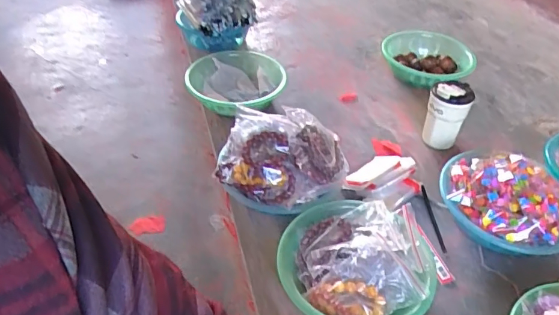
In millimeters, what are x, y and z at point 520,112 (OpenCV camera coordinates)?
(601, -113, 1147)

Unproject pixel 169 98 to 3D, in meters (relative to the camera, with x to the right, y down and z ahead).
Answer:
(-0.365, -0.194, 1.521)

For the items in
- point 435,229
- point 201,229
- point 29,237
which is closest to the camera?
point 29,237

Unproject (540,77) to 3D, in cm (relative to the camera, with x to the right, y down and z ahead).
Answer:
(71.2, -21.9, 125.8)

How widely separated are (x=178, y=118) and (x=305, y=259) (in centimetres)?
81.5

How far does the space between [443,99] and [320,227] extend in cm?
38.5

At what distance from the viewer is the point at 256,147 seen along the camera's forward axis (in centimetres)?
85.2

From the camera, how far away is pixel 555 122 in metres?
1.127

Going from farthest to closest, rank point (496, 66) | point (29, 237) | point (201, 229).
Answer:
point (496, 66) → point (201, 229) → point (29, 237)

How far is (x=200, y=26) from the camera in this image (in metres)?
1.315

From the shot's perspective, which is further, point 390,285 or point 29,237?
point 390,285

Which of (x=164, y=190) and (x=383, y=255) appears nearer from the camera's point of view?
(x=383, y=255)

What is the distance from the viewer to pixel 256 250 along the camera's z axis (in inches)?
31.65

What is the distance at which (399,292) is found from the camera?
671mm

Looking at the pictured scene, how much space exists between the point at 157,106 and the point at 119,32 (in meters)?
0.736

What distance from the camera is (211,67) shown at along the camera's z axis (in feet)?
4.008

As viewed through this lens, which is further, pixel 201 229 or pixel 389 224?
pixel 201 229

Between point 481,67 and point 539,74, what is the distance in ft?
0.531

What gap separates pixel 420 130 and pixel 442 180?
0.766 feet

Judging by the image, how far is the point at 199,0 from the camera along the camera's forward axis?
1.292 meters

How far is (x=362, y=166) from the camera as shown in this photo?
3.189ft

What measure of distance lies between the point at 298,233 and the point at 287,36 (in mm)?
915

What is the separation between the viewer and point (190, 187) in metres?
1.184
